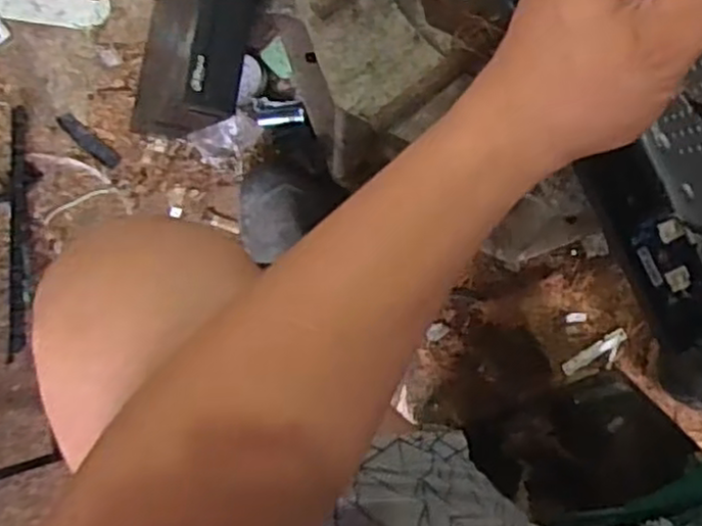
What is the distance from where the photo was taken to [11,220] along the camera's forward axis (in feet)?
2.722

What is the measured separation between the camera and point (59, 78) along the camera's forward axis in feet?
2.684

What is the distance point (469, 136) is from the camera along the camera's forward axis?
0.245 metres

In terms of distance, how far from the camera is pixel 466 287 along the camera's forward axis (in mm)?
801

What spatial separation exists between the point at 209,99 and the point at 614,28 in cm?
42.3

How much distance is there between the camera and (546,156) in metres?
0.242

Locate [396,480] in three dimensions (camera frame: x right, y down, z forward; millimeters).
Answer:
(25, 101, 368)

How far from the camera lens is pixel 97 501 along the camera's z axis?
261 millimetres

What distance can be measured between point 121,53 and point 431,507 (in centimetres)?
63.2

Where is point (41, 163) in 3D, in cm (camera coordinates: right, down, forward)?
(-32.0, -11.1, 82.4)

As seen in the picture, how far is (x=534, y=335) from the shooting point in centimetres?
79.8

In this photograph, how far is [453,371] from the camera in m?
0.810

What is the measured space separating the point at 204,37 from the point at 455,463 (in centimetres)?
37.9

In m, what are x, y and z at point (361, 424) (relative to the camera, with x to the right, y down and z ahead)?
(0.006, 0.058, 0.286)

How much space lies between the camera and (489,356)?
809 mm
